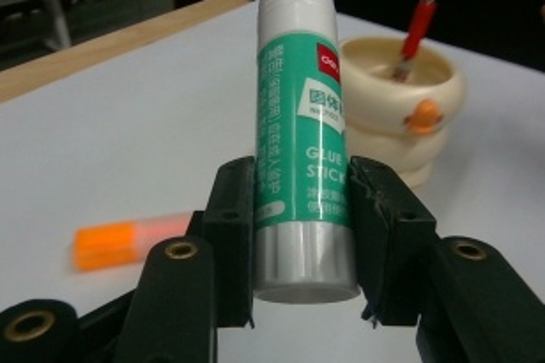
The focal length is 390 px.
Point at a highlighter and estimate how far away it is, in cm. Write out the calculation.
Pixel: (115, 243)
Endpoints: (130, 221), (136, 260)
Span in the image = sqrt((136 - 130)^2 + (260 - 221)^2) = 39 px
Physical span: about 2.5 cm
Depth = focal length * physical span / span in the image = 390 * 2.5 / 39 = 25.0 cm
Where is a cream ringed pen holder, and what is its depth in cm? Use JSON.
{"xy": [402, 114], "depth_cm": 23.7}
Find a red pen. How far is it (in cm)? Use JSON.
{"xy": [425, 6], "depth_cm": 27.1}
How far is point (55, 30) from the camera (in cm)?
162.2
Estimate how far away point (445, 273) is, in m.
0.062
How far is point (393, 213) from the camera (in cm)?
6.9
